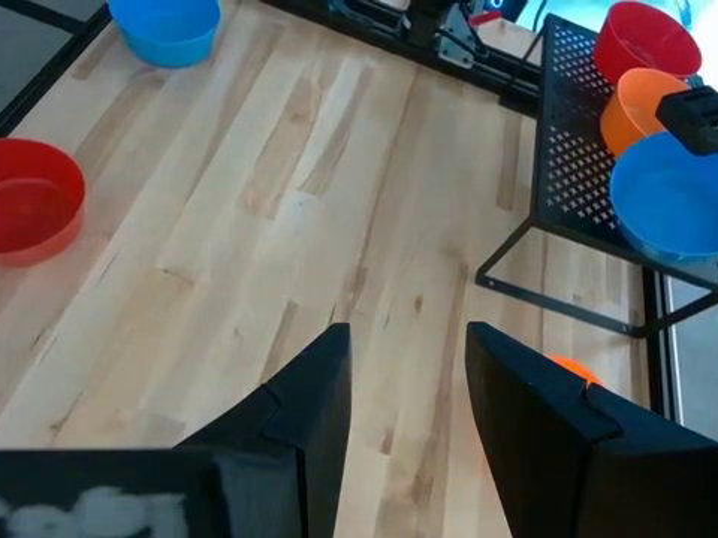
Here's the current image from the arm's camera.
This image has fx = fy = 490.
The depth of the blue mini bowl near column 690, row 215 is 17 inches.
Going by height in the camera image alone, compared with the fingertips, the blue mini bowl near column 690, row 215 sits higher.
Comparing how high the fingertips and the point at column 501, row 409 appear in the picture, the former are higher.
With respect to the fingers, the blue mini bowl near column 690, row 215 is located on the right.
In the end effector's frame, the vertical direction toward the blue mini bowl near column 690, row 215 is down.
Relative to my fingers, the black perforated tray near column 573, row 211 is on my right.
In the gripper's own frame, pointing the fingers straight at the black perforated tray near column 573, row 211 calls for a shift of 7 inches right and 2 inches down.
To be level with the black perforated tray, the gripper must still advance 13 inches.
